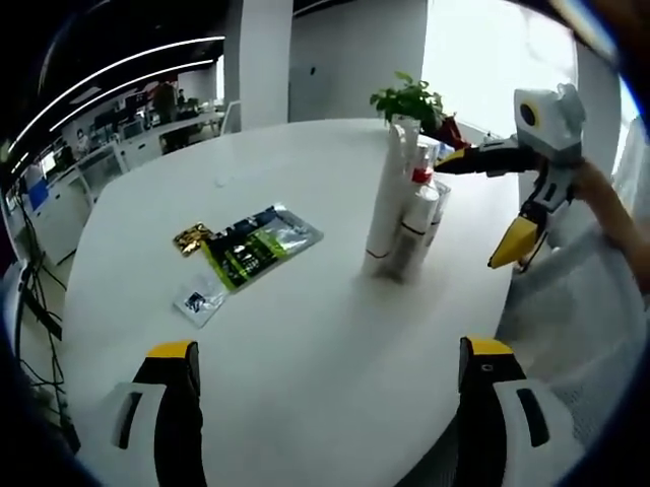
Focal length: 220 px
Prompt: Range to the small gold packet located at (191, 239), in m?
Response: 0.301

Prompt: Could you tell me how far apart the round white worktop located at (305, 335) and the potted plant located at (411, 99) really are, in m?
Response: 0.996

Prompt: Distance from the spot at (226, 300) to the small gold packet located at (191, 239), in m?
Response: 0.147

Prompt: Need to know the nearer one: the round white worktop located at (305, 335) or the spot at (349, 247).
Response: round white worktop located at (305, 335)

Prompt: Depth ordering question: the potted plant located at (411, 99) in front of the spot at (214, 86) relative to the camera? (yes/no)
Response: yes

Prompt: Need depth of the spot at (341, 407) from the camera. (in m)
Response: 0.151

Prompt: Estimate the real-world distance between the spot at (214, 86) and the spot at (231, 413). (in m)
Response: 5.344

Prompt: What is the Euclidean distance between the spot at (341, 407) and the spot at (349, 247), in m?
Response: 0.216

